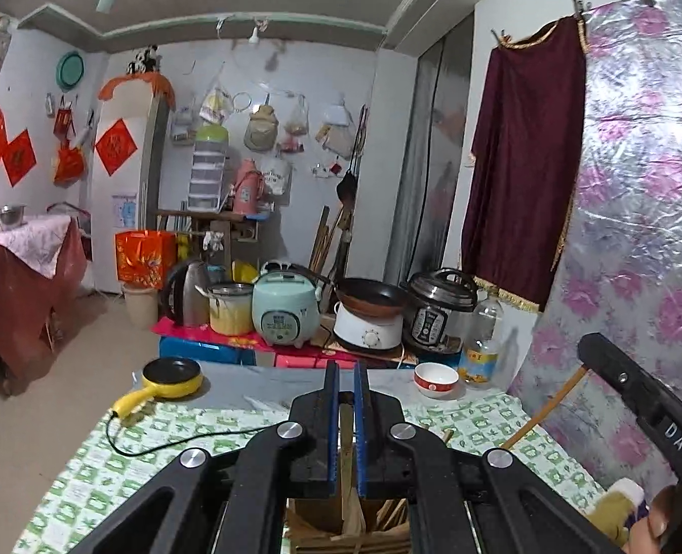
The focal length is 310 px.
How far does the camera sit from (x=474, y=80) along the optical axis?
3.779 feet

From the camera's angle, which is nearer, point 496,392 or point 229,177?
point 496,392

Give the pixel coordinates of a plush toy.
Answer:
(613, 509)

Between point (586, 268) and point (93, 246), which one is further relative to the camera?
point (93, 246)

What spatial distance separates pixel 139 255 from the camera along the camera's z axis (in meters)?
1.665

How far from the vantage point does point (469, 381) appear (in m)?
0.797

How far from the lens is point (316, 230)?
8.125 ft

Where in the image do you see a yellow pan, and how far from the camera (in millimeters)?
[170, 375], 620 millimeters

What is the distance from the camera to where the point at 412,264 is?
206.9 centimetres

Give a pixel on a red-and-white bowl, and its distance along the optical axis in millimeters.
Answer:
[436,380], 744 millimeters

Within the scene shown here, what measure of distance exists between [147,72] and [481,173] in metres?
2.363

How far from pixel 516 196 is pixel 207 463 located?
42.42 inches

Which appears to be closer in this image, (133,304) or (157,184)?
(133,304)

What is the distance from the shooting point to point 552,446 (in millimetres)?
505

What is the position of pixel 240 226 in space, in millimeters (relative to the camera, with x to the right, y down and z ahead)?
(-690, -351, 2058)

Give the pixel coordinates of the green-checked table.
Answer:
(92,474)

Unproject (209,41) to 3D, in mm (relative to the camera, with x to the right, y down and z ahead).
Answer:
(-1102, -1987, 1888)

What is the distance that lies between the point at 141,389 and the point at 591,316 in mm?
1039

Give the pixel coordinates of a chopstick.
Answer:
(346, 459)

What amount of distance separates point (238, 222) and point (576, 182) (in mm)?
1940

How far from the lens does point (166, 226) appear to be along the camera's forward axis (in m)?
2.106

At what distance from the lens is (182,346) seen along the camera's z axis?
89.7cm

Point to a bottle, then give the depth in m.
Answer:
(483, 342), 0.795 m
